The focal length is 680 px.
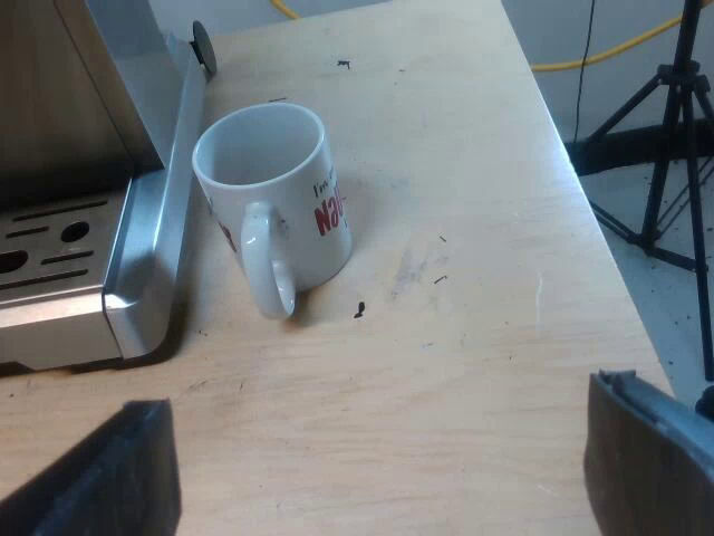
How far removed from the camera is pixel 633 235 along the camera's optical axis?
55.24 inches

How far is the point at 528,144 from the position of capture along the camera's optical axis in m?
0.518

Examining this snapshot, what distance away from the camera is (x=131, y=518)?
89 mm

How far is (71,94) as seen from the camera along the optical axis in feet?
1.420

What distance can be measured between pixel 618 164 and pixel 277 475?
1.408m

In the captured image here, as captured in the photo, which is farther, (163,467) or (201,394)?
(201,394)

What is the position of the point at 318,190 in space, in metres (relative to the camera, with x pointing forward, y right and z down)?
(0.408, -0.029, -0.054)

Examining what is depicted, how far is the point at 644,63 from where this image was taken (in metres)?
1.345

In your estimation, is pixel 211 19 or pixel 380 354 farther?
pixel 211 19

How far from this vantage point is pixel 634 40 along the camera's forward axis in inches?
49.11

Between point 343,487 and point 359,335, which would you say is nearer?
point 343,487

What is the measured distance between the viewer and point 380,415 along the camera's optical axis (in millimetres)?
381

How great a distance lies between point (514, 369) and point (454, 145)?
212 mm

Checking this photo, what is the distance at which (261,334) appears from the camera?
434 mm

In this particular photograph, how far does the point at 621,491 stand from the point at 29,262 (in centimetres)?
41.4

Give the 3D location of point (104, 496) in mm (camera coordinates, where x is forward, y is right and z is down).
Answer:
(81, -31, 25)

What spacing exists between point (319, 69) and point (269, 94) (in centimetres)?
5.4
